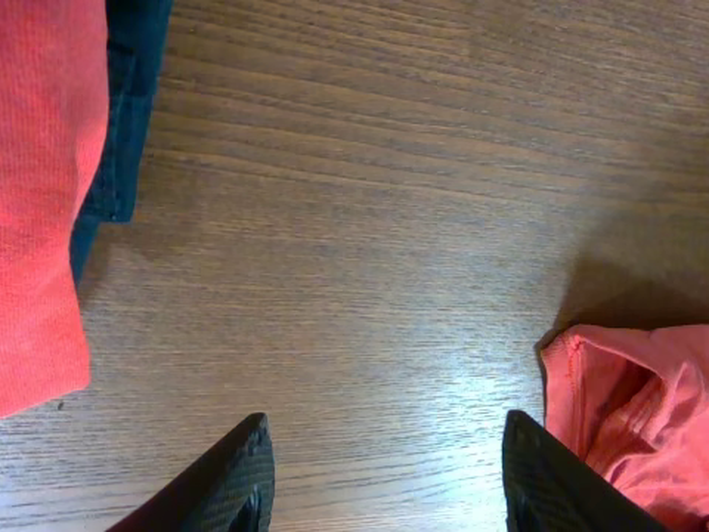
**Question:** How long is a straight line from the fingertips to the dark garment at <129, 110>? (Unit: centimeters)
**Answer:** From the fingertips, the distance to the dark garment at <129, 110> comes to 11.7 cm.

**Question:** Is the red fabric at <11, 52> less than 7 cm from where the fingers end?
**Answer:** no

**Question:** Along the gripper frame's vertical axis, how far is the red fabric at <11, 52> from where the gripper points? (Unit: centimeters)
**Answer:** In gripper coordinates, the vertical correction needed to align with the red fabric at <11, 52> is 6.9 cm up.

